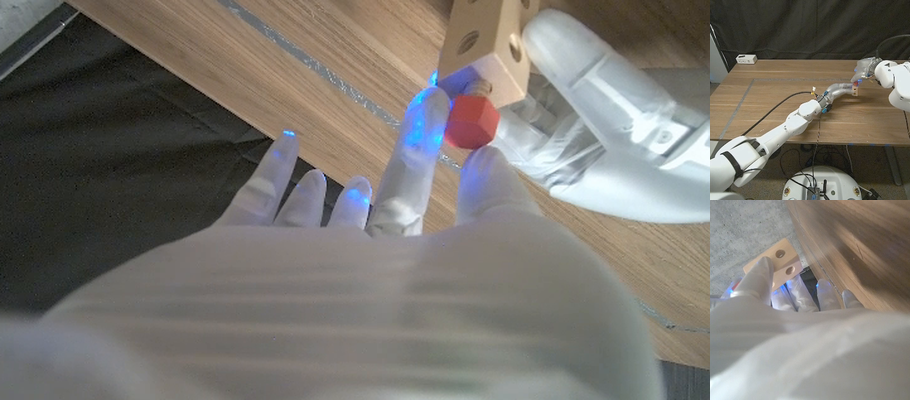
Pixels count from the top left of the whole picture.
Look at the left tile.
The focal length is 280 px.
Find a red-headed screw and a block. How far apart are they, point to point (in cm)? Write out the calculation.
Red-headed screw: pixel (473, 119), depth ≈ 12.2 cm
Block: pixel (487, 25), depth ≈ 12.9 cm
Difference across the image ≈ 4.3 cm
Depth difference = 12.9 − 12.2 = 0.7 cm
Total distance = √(difference across the image² + depth difference²) = √(4.3² + 0.7²) = 4.4 cm
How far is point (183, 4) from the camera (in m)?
0.37
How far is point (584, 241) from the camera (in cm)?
42.2
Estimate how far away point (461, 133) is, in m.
0.13
